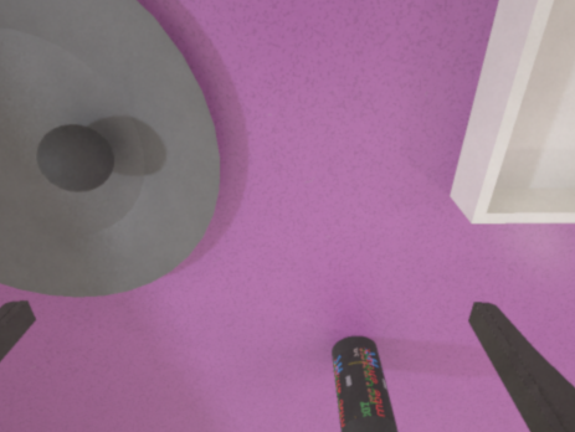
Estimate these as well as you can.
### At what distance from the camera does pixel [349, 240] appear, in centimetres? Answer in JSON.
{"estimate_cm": 30.2}

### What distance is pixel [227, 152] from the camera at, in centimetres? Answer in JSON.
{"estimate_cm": 26.2}

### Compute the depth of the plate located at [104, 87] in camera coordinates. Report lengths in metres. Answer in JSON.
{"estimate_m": 0.236}

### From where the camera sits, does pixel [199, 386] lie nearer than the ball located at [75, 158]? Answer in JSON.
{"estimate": false}

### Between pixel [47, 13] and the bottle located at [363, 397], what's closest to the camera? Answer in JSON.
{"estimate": "pixel [47, 13]"}

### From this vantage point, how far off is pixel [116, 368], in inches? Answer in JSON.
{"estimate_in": 15.3}

